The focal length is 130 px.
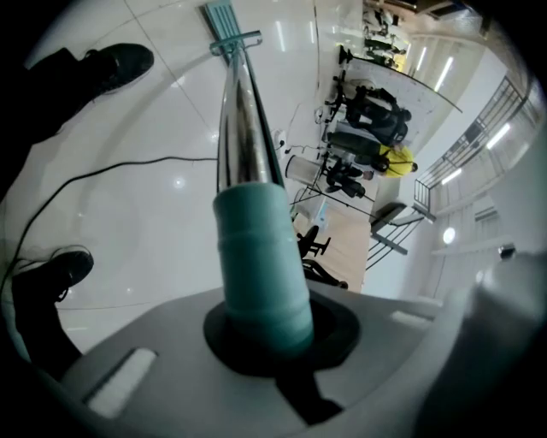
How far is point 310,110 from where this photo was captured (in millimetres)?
1002

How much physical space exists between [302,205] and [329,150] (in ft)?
6.009

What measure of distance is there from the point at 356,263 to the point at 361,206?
1.576 metres

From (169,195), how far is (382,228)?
4191 mm

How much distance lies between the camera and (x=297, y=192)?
1.970 metres

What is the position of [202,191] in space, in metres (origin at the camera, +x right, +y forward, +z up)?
(-0.290, 0.481, 0.112)

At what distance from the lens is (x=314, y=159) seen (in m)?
1.947

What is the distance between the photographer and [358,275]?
6.845 feet

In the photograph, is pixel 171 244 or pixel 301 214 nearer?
pixel 171 244

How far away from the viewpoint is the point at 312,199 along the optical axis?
6.595 feet

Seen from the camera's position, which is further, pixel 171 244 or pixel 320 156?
pixel 320 156

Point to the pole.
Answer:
(244,129)

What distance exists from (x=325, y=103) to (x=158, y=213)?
1935 mm

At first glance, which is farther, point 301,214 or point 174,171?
point 301,214

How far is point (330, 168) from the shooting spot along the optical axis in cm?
260.8

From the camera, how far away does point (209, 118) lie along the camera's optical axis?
0.351 meters

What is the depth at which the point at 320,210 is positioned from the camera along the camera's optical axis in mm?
2044

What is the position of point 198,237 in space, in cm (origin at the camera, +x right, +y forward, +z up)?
(-36.3, 56.6, -9.1)
